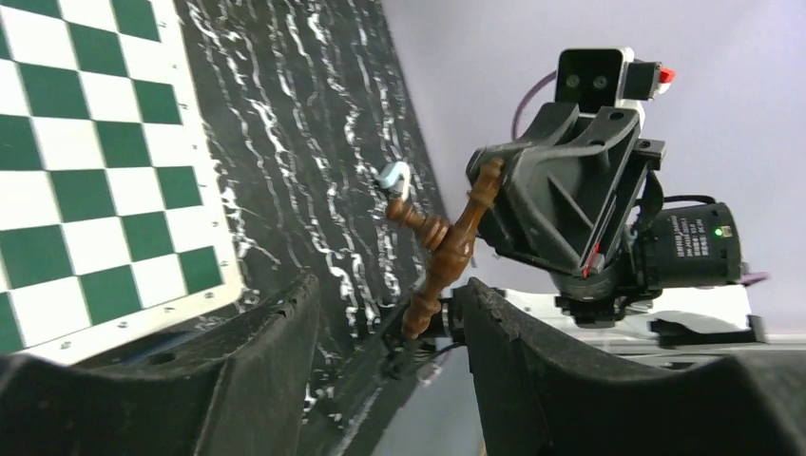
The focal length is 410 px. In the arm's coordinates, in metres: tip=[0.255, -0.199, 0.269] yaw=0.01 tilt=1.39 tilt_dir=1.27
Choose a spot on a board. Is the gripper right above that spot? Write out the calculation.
Board: at (119, 261)
Spot straight below the gripper: (65, 322)
Gap right in the picture ≈ 0.022 m
Gap up in the picture ≈ 0.048 m
Picture right, in the arm's axes = (cos(yaw), sin(yaw)) = (cos(0.01), sin(0.01)) = (1.000, 0.010)
Picture up, in the arm's axes = (-sin(yaw), cos(yaw)) = (-0.010, 1.000)
Move = gap right × picture right + gap up × picture up = 0.022 × (1.000, 0.010) + 0.048 × (-0.010, 1.000) = (0.022, 0.048) m
Goal = tip + move = (0.255, -0.199) + (0.022, 0.048) = (0.277, -0.151) m
Length of the move = √(0.022² + 0.048²) = 0.053 m
Lined up (within 0.02 m)? 0.053 ≥ 0.02, so no
